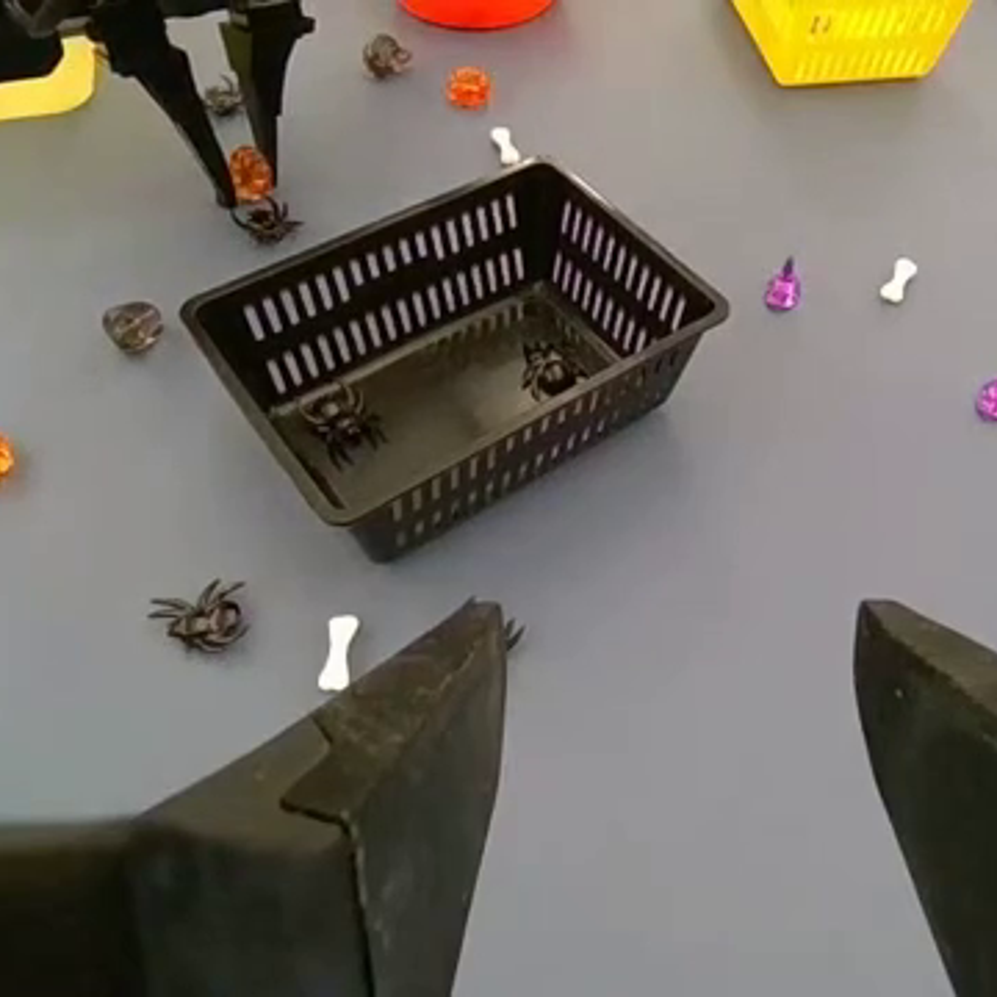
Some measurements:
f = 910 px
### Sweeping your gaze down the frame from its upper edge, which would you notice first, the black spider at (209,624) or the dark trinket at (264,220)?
the dark trinket

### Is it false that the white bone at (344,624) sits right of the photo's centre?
yes

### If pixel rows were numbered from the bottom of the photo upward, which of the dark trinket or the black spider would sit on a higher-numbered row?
the dark trinket

